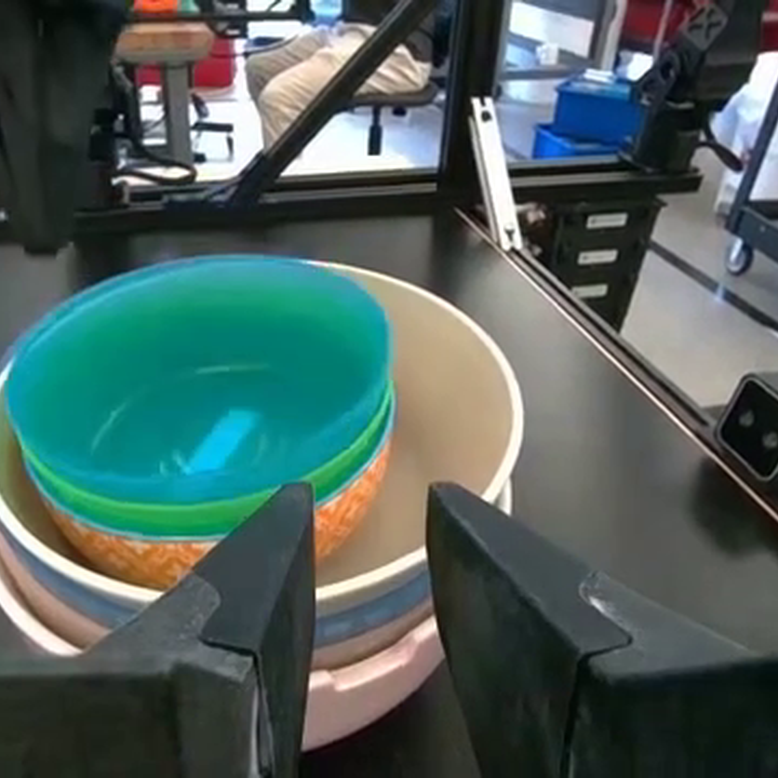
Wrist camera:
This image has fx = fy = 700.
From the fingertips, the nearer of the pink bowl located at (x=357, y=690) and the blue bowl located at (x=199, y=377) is the pink bowl.
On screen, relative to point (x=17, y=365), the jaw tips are lower.
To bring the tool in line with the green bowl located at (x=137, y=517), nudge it left.
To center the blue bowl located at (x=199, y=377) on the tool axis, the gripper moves 51mm left and 30mm down.
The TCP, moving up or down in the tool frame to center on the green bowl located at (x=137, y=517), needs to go 35mm down.
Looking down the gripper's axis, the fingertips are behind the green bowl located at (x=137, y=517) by 60mm.
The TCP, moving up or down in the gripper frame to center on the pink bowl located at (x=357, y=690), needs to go 81mm down.
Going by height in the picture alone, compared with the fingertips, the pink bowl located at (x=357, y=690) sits lower.
